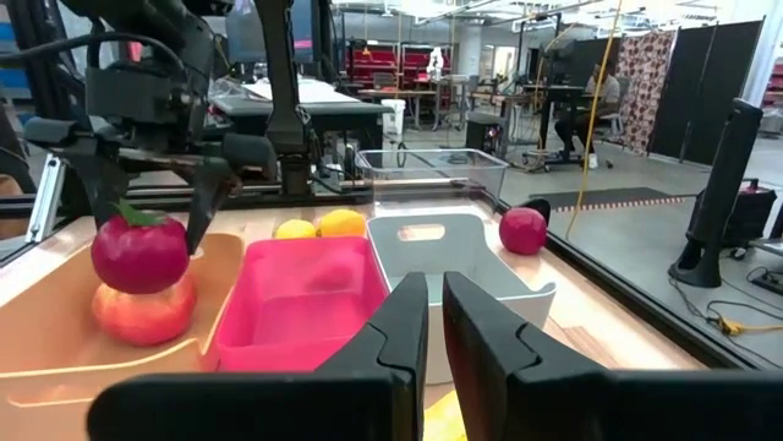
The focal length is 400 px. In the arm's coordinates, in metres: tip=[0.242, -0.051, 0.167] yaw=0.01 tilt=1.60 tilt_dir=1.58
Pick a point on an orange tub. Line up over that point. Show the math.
Orange tub: pixel (53, 380)
Going straight down, the gripper lands: below the image
Gap right in the image ≈ -0.194 m
Gap up in the image ≈ 0.078 m
Image right, in the arm's axes = (cos(yaw), sin(yaw)) = (cos(0.01), sin(0.01)) = (1.000, 0.010)
Image up, in the arm's axes = (-sin(yaw), cos(yaw)) = (-0.010, 1.000)
Move = gap right × image right + gap up × image up = -0.194 × (1.000, 0.010) + 0.078 × (-0.010, 1.000) = (-0.195, 0.076) m
Target = tip + move = (0.242, -0.051) + (-0.195, 0.076) = (0.047, 0.025) m
Distance to move = √((-0.195)² + 0.076²) = 0.209 m
Already lined up (within 0.02 m)? 0.209 ≥ 0.02, so no
